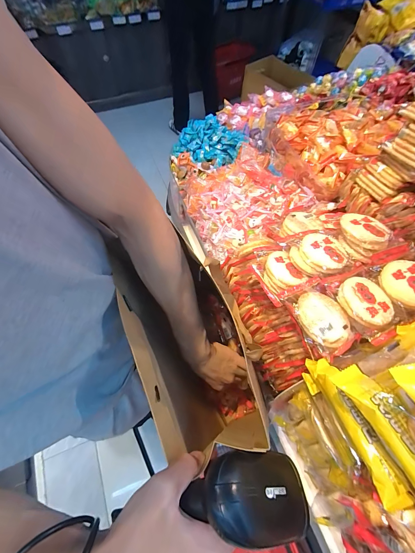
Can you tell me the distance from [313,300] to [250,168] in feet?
1.378

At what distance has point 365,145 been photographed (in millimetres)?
498

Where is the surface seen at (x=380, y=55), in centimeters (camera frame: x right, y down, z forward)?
(52.5, -67.4, 75.1)

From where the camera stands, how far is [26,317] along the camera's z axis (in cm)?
21.4

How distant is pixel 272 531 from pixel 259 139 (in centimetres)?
85.5

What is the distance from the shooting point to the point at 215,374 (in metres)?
0.439

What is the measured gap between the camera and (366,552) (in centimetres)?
33.5

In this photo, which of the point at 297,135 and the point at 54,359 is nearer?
the point at 54,359

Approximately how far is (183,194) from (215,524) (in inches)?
26.78

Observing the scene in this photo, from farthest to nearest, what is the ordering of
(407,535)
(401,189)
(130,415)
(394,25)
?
1. (394,25)
2. (130,415)
3. (401,189)
4. (407,535)

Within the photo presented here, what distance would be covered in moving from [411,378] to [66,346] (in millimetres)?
311

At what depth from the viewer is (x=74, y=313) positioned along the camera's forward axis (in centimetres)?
26.3

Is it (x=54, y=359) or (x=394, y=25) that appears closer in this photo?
(x=54, y=359)

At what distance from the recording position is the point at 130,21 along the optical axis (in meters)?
1.998

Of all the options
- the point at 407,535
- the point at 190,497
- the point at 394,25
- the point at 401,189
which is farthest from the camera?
the point at 394,25

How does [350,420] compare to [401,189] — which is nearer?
[350,420]

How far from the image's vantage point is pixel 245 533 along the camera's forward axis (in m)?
0.185

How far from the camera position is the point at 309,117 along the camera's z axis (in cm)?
59.8

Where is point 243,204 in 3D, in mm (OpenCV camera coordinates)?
(86, -170, 582)

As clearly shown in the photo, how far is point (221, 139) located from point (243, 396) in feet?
2.401

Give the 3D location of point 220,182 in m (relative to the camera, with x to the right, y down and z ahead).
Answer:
(0.034, -0.250, 0.658)

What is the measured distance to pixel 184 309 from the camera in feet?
1.167

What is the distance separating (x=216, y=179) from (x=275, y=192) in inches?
6.74
